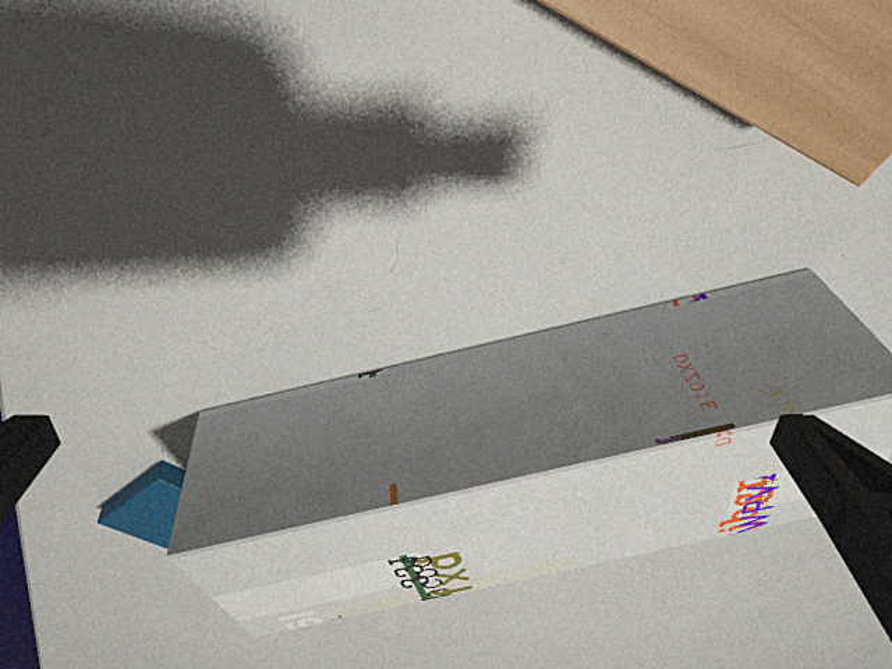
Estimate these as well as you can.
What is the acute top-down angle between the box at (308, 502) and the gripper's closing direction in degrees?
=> 12
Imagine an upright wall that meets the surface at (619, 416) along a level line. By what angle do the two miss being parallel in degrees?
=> 0
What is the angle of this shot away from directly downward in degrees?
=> 42
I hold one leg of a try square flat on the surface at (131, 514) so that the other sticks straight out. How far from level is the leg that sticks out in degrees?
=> 90
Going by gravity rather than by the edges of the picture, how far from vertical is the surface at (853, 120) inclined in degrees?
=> 90
